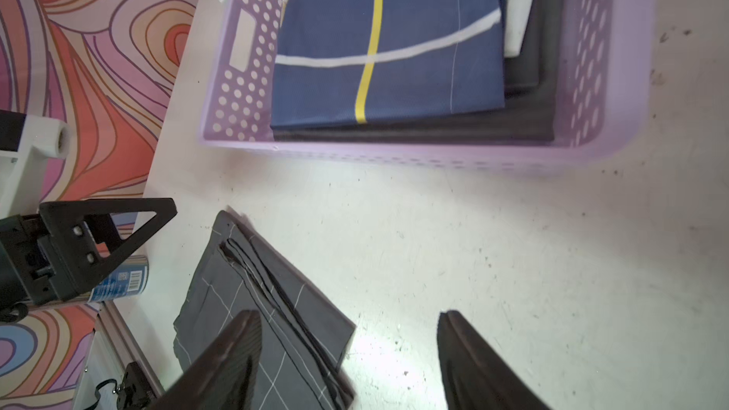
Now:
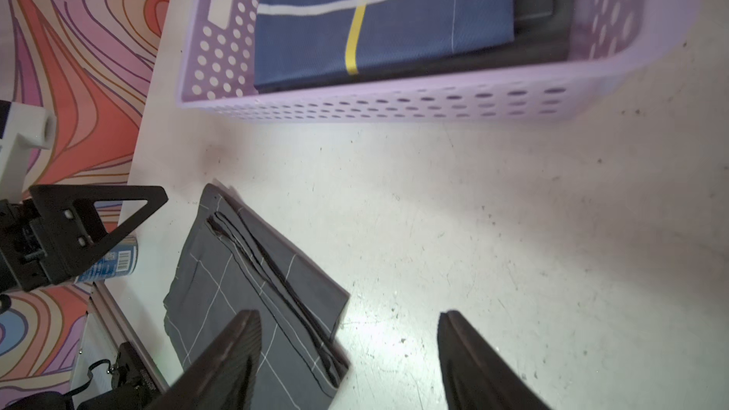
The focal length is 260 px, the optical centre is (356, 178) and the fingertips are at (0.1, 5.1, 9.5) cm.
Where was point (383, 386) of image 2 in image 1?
out of view
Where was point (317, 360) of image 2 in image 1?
[323, 389]
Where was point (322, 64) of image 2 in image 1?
[334, 113]
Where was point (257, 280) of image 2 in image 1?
[267, 308]
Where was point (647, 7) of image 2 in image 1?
[607, 107]
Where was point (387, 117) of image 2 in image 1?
[392, 162]
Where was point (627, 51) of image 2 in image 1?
[593, 142]
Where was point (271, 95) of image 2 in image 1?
[289, 144]
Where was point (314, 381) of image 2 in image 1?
[319, 408]
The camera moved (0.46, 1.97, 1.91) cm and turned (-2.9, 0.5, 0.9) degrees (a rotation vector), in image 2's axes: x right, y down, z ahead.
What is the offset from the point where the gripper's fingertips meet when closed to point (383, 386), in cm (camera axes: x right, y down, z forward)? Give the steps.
In image 1: out of view, so can't triangulate
Estimated depth ≈ 19.4 cm
Right of the camera ≈ 2.1 cm
Down from the camera ≈ 14.5 cm
Offset = (right, down, depth) − fingertips = (2.1, 14.5, 19.4) − (0.1, 5.1, 9.5) = (2.0, 9.4, 9.9) cm
Between the fingers? no
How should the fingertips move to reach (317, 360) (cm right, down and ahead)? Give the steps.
In image 1: (323, 389)
Lens distortion: small
Without the rotation = (323, 389) rotated by (2.9, -0.5, -0.9) degrees = (325, 369)
Shift in y = 369 − 360 = 9 px, too small to triangulate
Estimated depth ≈ 21.2 cm
Right of the camera ≈ -3.2 cm
Down from the camera ≈ 13.8 cm
Offset = (right, down, depth) − fingertips = (-3.2, 13.8, 21.2) − (0.1, 5.1, 9.5) = (-3.3, 8.7, 11.7) cm
Between the fingers? no
